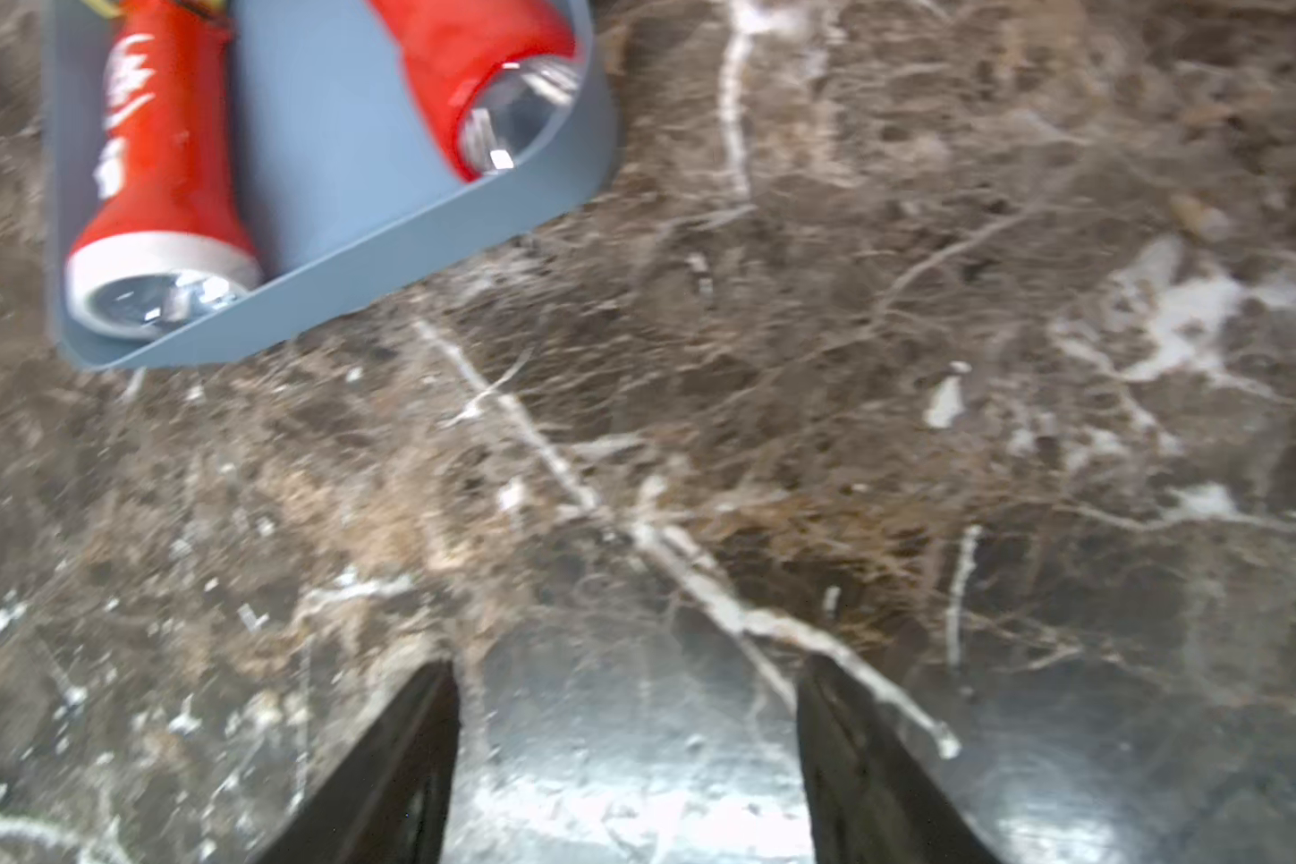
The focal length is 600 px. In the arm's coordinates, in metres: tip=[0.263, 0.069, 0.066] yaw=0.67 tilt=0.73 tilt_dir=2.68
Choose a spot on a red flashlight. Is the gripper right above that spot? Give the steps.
Red flashlight: pixel (487, 43)
Spot straight below the gripper: (707, 616)
Offset right in the picture ≈ -0.040 m
Offset up in the picture ≈ 0.124 m
Picture right, in the arm's axes = (cos(yaw), sin(yaw)) = (cos(0.67), sin(0.67)) = (0.784, 0.621)
Picture up, in the arm's axes = (-sin(yaw), cos(yaw)) = (-0.621, 0.784)
Move = offset right · picture right + offset up · picture up = -0.040 · (0.784, 0.621) + 0.124 · (-0.621, 0.784) = (-0.108, 0.072) m
Goal = tip + move = (0.263, 0.069) + (-0.108, 0.072) = (0.155, 0.141) m
Distance to move = √((-0.108)² + 0.072²) = 0.130 m
Lined up (within 0.02 m)? 0.130 ≥ 0.02, so no
